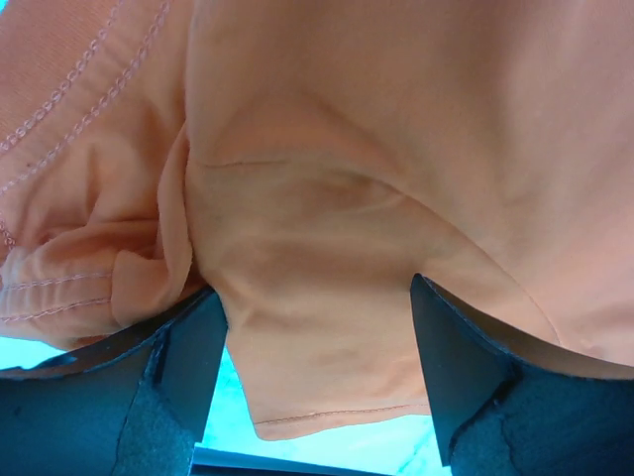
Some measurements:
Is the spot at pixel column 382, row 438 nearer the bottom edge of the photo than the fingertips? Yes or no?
Yes
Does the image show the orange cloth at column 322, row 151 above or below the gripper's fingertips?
Above
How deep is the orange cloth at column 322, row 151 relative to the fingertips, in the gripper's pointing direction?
Approximately 0.4 inches
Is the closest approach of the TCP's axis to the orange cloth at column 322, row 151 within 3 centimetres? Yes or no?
No
